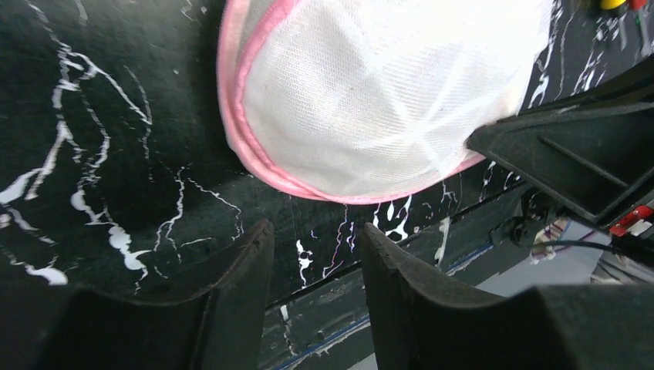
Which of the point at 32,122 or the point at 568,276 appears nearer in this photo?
the point at 32,122

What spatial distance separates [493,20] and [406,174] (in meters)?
0.08

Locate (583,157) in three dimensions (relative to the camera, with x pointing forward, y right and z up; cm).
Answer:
(17.8, 14.2, 1.7)

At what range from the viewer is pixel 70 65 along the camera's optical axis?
130 mm

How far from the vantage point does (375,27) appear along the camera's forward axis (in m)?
0.12

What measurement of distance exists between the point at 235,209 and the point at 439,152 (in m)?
0.12

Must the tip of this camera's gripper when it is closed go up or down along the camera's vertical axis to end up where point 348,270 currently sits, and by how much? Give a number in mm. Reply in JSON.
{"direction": "down", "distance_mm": 48}

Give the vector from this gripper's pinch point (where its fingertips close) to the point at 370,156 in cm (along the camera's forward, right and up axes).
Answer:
(0.5, 2.5, 3.2)

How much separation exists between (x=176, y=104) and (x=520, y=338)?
15.8 cm

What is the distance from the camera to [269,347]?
0.844 feet

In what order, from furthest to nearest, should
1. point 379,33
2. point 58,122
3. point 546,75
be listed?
point 546,75 → point 58,122 → point 379,33

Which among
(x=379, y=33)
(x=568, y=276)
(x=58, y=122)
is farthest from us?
(x=568, y=276)

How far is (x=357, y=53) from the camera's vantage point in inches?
4.66

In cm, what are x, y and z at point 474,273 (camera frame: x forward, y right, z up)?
(38.1, 17.7, -9.8)

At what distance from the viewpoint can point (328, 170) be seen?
16.4 centimetres

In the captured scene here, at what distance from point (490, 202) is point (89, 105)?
342 millimetres

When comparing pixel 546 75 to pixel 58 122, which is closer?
pixel 58 122

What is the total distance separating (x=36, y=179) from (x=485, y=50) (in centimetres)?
19.4

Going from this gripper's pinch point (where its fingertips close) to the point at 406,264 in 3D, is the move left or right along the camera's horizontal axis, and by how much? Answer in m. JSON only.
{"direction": "right", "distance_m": 0.027}

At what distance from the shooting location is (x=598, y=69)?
34.4 cm

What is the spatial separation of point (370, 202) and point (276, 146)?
0.269 ft

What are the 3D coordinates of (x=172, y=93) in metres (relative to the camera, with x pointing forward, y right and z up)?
(0.152, -0.068, 0.043)

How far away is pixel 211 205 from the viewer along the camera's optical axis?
0.18m

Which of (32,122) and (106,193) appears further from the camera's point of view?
(106,193)

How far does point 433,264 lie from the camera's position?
1.094 ft

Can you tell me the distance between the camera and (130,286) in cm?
17.8

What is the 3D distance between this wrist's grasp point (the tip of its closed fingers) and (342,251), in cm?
11.0
